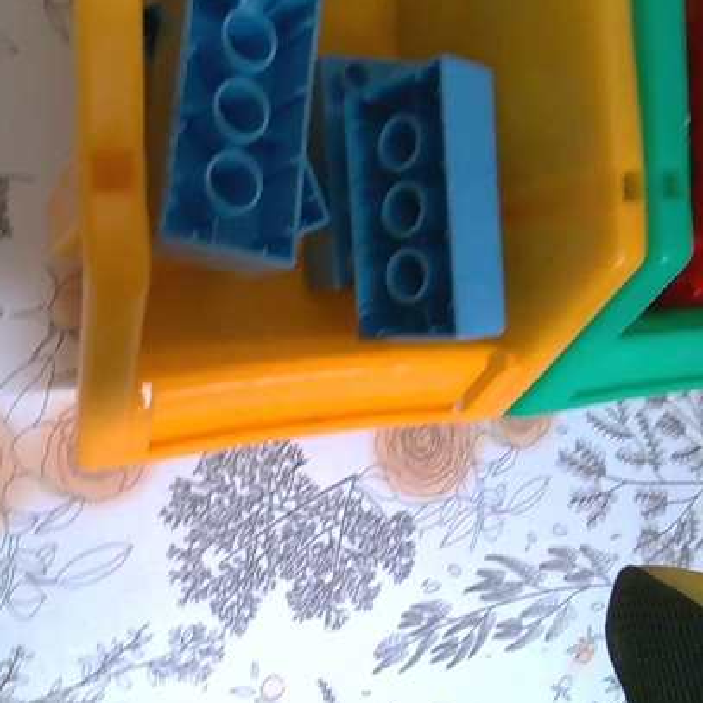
Does shifting the gripper rightward move it away from the orange-yellow bin @ (199, 358)? yes
is the blue lego @ (422, 128) on the left or right of the robot's hand in this shot? right
Someone wants to drag the blue brick @ (237, 21) to the blue lego @ (422, 128). Do they drag it right or left in the picture? right
As the frame is displayed, does the blue lego @ (422, 128) sit down or up from the orange-yellow bin @ (199, 358)? up
If the gripper moves 7.1 in straight forward, do its fingertips undershoot the position level with the blue brick @ (237, 21)? no
As seen in the frame, should the blue lego @ (422, 128) be carried up or down to reach the blue brick @ (237, 21)? up
